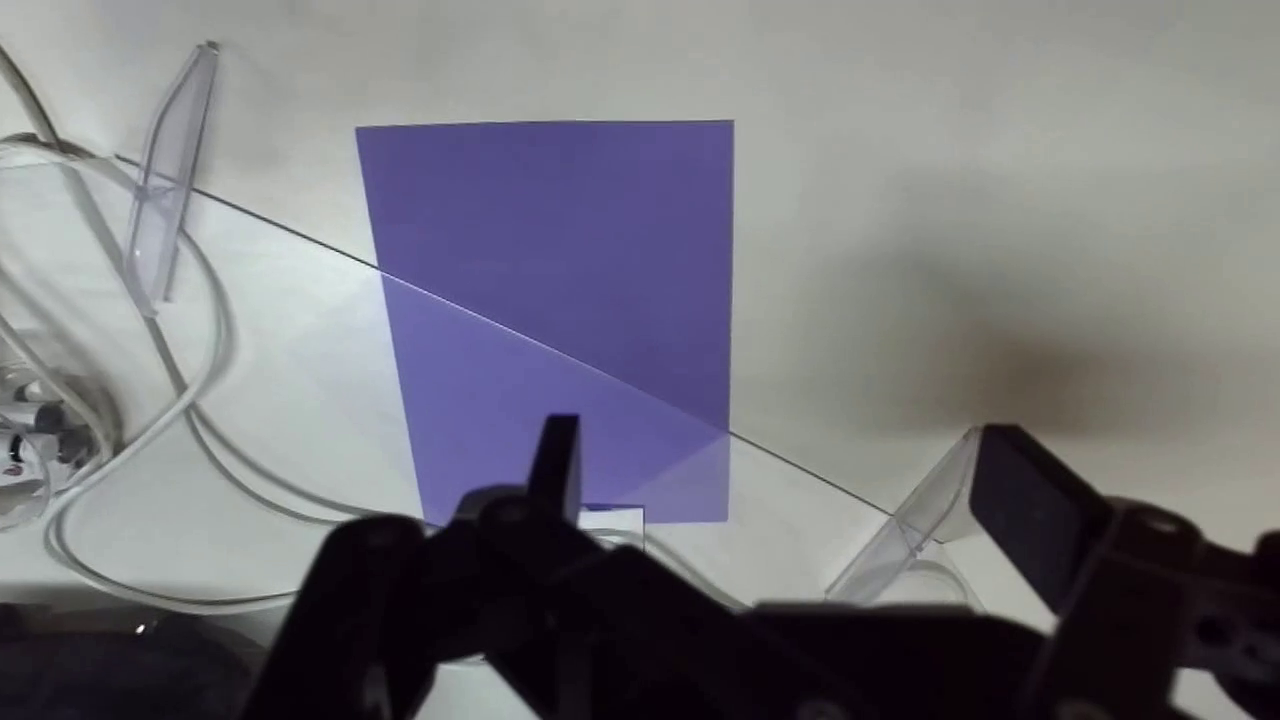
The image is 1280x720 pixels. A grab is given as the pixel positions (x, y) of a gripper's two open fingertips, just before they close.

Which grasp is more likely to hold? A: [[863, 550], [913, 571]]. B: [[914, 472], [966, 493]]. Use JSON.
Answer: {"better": "A", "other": "off_balance"}

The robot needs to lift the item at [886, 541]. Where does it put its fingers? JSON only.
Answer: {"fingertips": [[871, 528], [933, 543]]}

